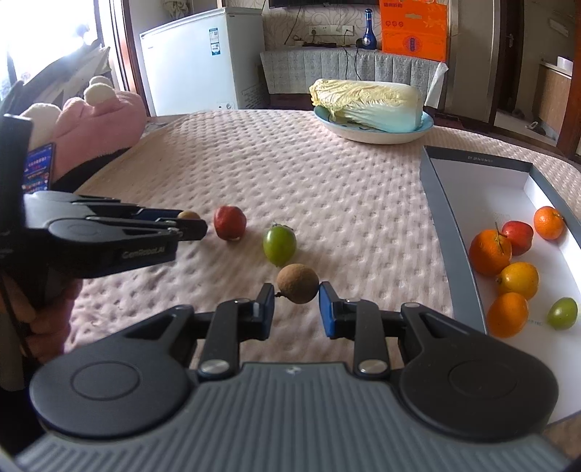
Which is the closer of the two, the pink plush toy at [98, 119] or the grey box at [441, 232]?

grey box

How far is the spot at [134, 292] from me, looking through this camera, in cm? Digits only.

20.0

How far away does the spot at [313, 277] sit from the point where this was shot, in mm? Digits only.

147

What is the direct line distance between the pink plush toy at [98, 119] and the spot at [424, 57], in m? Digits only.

1.671

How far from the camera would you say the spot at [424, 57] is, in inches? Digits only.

49.9

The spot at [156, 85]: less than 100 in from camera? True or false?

true

